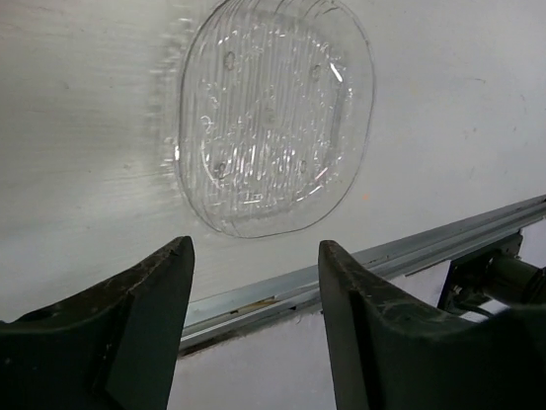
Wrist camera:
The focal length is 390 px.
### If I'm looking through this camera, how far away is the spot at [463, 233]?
roughly 479 millimeters

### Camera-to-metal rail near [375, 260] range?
roughly 376 millimeters

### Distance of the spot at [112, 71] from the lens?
roughly 178 millimeters

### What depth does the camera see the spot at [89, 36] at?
roughly 169 millimeters

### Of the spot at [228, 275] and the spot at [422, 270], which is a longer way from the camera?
the spot at [422, 270]

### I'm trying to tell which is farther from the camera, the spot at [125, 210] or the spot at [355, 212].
the spot at [355, 212]

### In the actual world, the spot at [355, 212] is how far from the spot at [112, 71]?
roughly 221 millimeters

